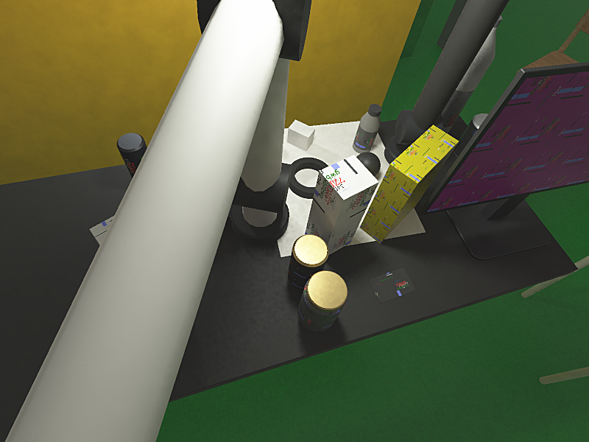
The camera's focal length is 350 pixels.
Between the can at pixel 306,259 and the block at pixel 300,135, what's closest to the camera? Tell me briefly.
=> The can sits closer.
camera to point 523,194 distance pls
Tell me briefly.
=> Maybe 73.5 cm.
Point 317,7 nearer to the lens than the box at pixel 407,182? True or false?
=> False
How far is the monitor at pixel 518,161 from me, looking through this camera? Tell me briefly.
=> Its depth is about 60.7 cm.
